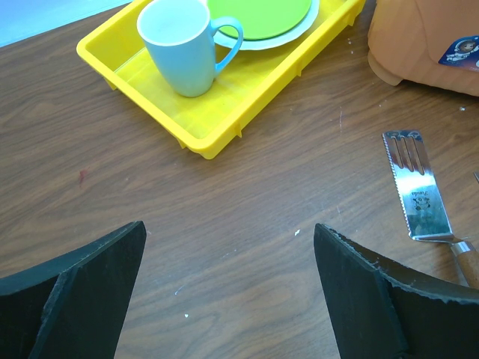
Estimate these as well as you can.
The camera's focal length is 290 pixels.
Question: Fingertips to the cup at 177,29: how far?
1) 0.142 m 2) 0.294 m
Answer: 2) 0.294 m

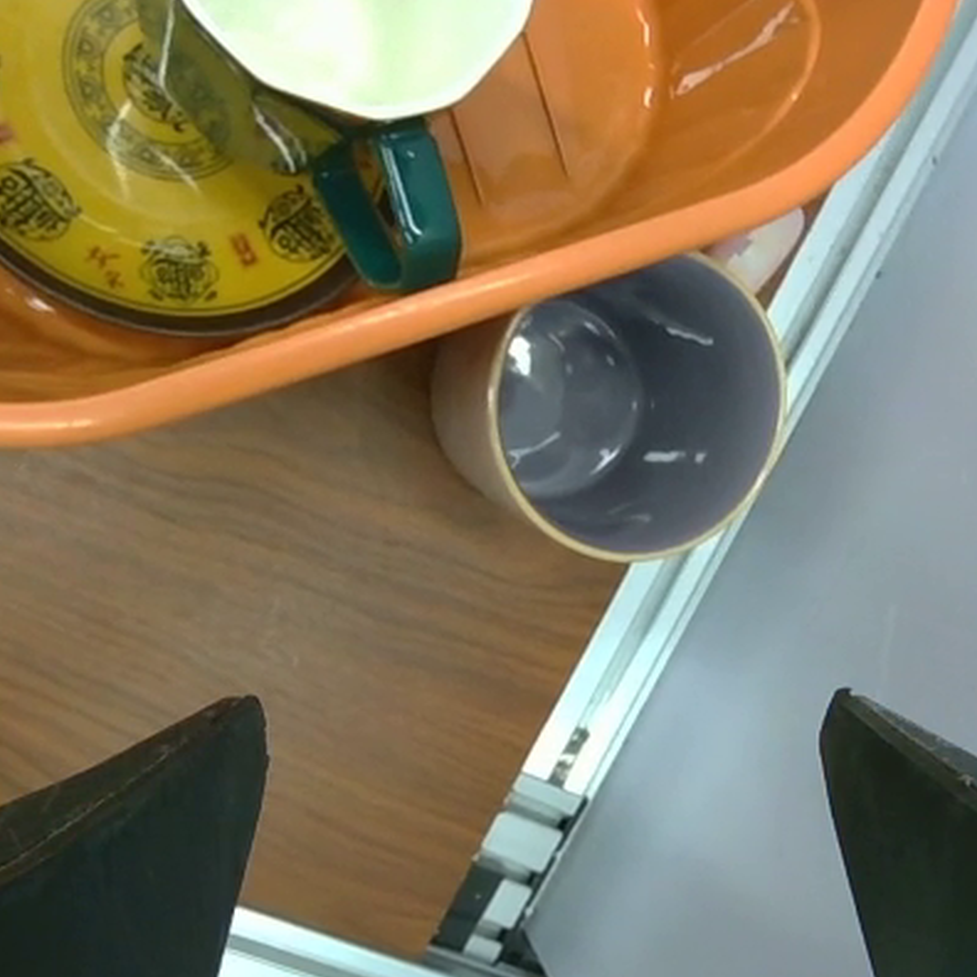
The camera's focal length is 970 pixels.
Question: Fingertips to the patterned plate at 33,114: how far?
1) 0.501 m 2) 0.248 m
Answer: 2) 0.248 m

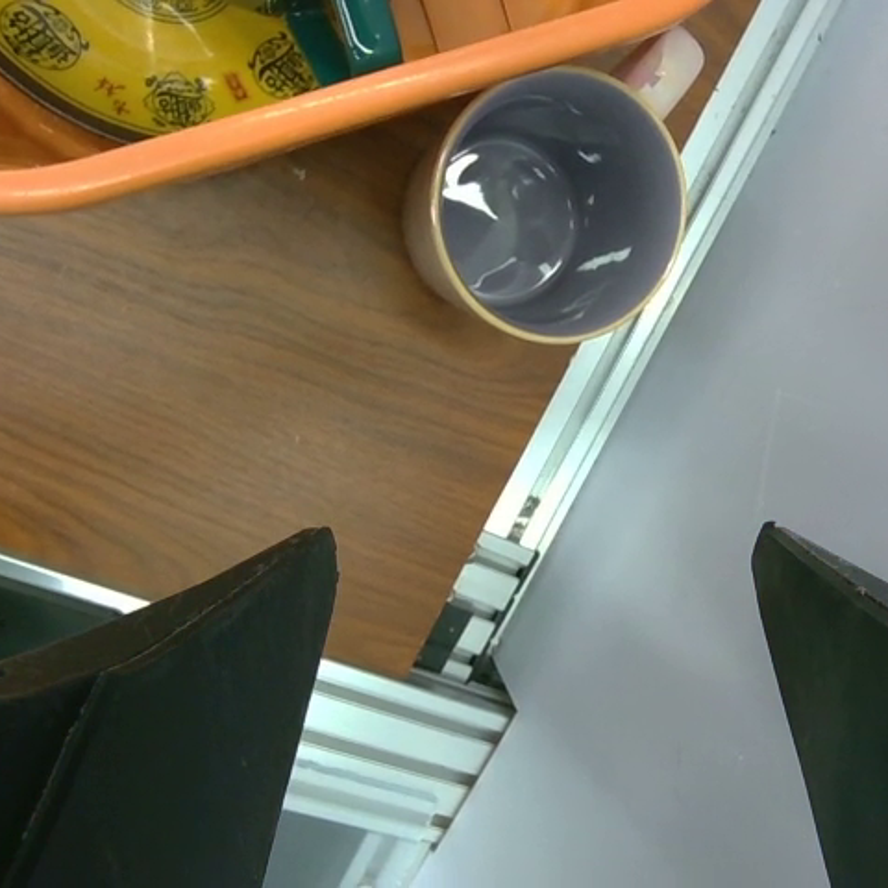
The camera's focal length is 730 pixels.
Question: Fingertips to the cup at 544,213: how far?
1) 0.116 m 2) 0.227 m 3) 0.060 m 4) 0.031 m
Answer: 2) 0.227 m

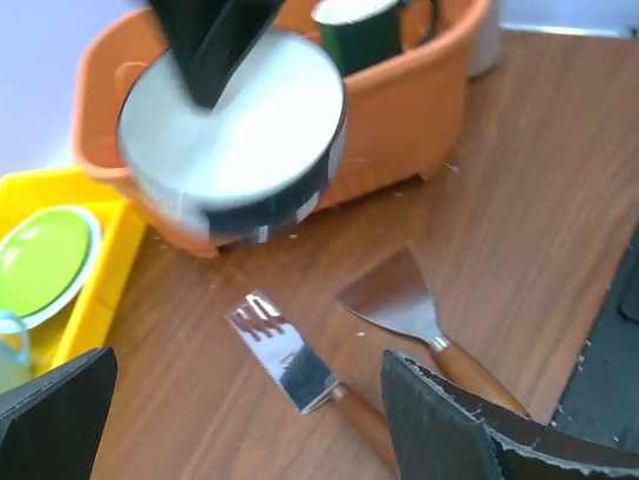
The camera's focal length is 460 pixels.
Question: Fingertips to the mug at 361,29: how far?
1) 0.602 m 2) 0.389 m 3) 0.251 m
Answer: 2) 0.389 m

